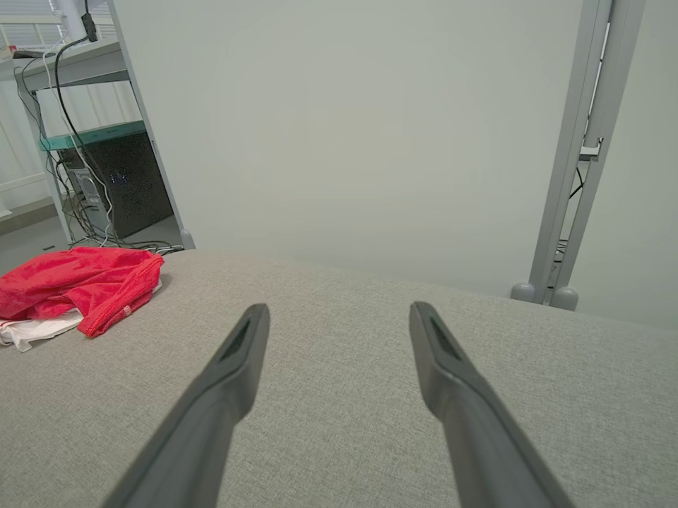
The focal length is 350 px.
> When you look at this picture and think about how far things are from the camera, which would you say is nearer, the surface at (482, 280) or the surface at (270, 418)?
The surface at (270, 418)
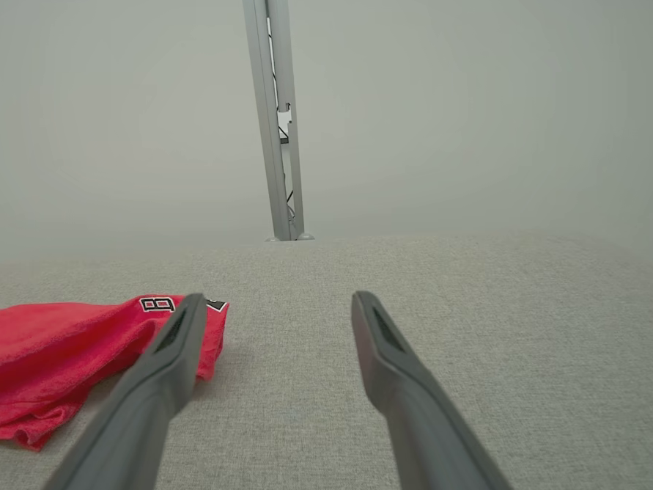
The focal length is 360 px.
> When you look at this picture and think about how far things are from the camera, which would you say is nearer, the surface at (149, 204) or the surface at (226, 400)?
The surface at (226, 400)
